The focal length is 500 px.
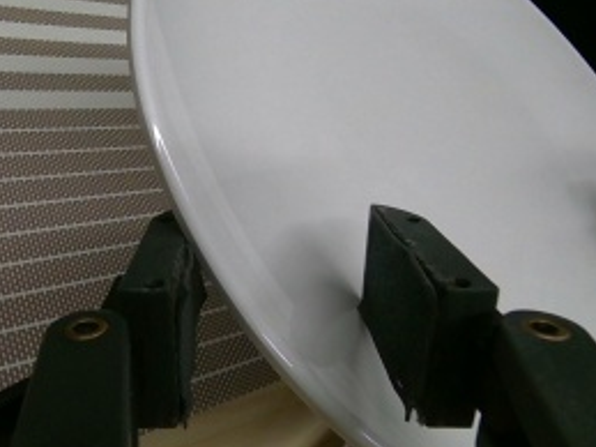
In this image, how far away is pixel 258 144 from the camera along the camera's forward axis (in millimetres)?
104

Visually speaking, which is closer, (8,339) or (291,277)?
(291,277)

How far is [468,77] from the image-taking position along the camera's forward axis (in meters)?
0.19

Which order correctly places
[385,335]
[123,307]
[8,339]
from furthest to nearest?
[8,339] → [385,335] → [123,307]

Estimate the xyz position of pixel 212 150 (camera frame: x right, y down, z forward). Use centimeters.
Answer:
(-1.7, -1.4, 9.5)

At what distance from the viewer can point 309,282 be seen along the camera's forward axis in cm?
9.7

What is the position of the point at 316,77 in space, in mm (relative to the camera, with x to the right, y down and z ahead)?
(5, -39, 134)

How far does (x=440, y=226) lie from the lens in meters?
0.15

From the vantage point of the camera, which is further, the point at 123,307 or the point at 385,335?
the point at 385,335

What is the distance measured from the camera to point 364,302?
100mm

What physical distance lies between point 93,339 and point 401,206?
0.10 m

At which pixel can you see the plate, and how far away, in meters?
(399, 120), 0.158 meters

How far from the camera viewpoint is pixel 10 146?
204 mm

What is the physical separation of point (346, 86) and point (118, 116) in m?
0.14

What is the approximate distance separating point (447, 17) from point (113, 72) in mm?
166

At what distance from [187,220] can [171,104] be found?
0.02m

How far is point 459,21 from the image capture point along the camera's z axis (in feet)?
0.63

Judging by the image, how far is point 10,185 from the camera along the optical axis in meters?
0.20
